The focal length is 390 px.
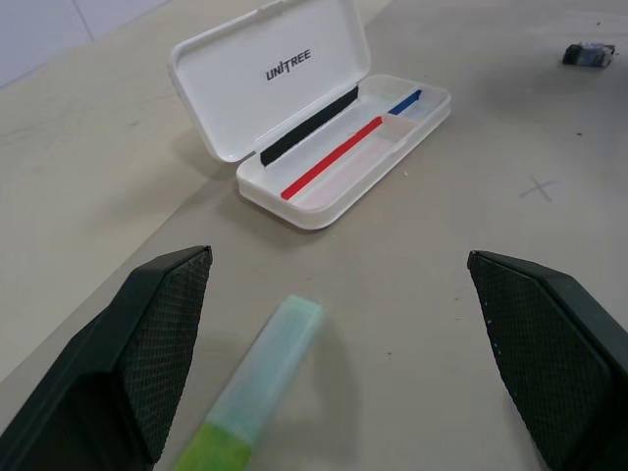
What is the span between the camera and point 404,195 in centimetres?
26.6

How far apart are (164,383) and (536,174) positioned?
0.911 feet

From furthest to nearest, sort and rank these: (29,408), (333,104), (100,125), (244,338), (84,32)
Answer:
(84,32) → (100,125) → (333,104) → (244,338) → (29,408)

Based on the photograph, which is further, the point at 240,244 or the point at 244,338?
the point at 240,244

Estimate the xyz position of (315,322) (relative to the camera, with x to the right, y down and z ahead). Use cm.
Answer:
(0.1, 4.5, 20.3)

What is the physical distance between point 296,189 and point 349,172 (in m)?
0.042

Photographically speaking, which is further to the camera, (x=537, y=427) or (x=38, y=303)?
(x=38, y=303)

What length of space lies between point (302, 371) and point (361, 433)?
3.9 centimetres

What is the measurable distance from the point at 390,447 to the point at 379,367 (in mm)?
35

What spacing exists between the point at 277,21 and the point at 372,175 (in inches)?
5.27

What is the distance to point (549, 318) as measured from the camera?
70 mm

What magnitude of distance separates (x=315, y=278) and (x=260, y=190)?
7.8 cm

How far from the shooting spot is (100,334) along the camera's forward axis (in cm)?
6.2

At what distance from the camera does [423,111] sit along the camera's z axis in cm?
33.2

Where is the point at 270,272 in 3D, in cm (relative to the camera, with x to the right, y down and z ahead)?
(-2.6, 2.1, 23.2)

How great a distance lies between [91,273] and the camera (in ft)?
0.834

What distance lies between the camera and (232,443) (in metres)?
0.164

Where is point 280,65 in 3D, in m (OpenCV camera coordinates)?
(-0.025, -0.130, 0.290)

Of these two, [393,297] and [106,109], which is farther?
[106,109]

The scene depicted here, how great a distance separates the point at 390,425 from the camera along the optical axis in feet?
0.530

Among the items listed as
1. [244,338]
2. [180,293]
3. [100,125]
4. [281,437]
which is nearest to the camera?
[180,293]

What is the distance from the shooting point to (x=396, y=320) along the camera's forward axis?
19.8cm

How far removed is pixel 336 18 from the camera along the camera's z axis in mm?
331
